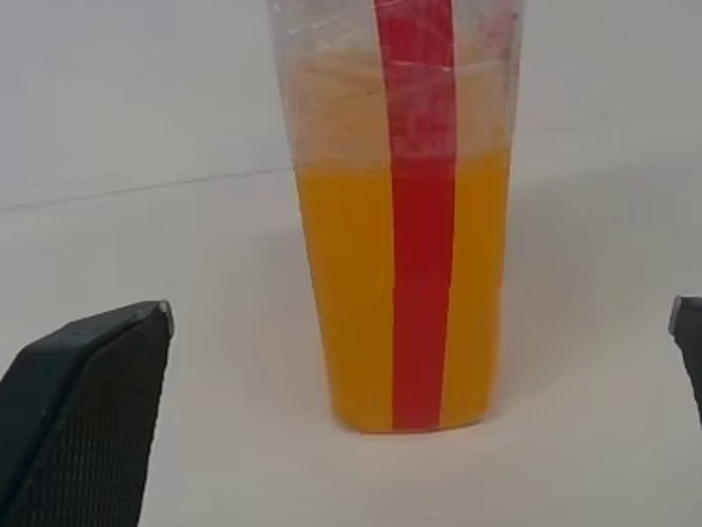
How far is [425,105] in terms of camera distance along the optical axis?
0.458ft

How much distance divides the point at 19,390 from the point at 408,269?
99mm

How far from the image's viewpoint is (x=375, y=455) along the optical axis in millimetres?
189

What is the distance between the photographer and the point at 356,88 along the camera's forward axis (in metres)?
0.138

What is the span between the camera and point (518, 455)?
0.185 metres

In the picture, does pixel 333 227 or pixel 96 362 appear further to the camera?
pixel 333 227

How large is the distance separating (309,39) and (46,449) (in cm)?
9.2

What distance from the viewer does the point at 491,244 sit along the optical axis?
15.9cm

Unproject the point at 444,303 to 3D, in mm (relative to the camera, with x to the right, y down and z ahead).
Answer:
(21, 9, 166)

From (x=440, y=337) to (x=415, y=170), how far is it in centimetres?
4.4

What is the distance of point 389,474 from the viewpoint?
0.185 meters

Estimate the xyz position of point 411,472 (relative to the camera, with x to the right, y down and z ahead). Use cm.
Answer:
(1.5, 5.1, 18.5)

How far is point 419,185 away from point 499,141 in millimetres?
18

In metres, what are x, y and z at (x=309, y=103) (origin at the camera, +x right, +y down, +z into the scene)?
(-0.008, -0.030, 0.141)

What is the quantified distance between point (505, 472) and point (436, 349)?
37 millimetres

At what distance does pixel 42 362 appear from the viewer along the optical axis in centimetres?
7.5

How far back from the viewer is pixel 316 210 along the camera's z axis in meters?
0.154

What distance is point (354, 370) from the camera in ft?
0.585

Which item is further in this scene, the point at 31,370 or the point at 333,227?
the point at 333,227

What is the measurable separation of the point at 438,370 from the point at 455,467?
0.026 meters
